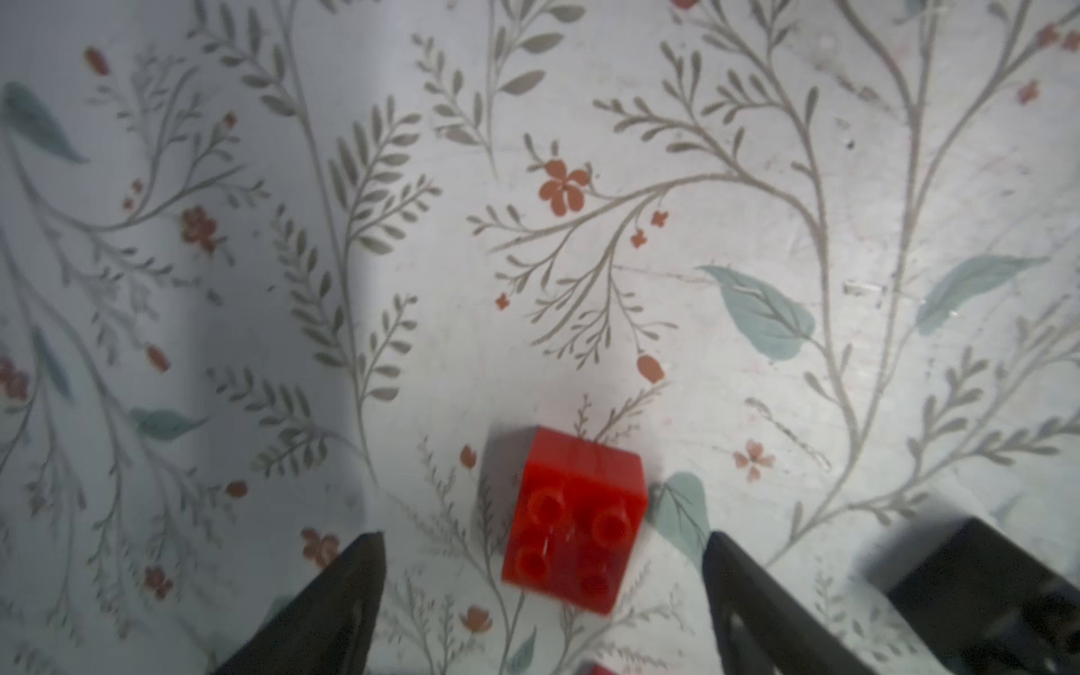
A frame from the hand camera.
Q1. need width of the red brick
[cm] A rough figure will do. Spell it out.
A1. three centimetres

